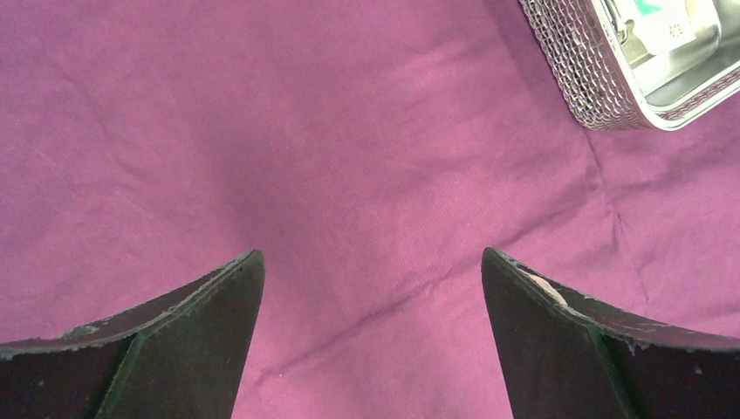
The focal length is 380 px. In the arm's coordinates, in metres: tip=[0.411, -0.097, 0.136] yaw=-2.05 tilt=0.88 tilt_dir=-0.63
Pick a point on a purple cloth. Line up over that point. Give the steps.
Purple cloth: pixel (343, 134)
Going straight down, the gripper lands at: (342, 235)
Offset right in the image ≈ 0.002 m
Offset up in the image ≈ 0.071 m
Image right, in the arm's axes = (cos(yaw), sin(yaw)) = (cos(-2.05), sin(-2.05)) = (-0.461, -0.887)
Image up, in the arm's axes = (-sin(yaw), cos(yaw)) = (0.887, -0.461)
Move = offset right × image right + offset up × image up = 0.002 × (-0.461, -0.887) + 0.071 × (0.887, -0.461) = (0.062, -0.035) m
Target = tip + move = (0.411, -0.097) + (0.062, -0.035) = (0.473, -0.132) m
Distance to move = √(0.062² + (-0.035)²) = 0.071 m
Already lined up (within 0.02 m)? 0.071 ≥ 0.02, so no
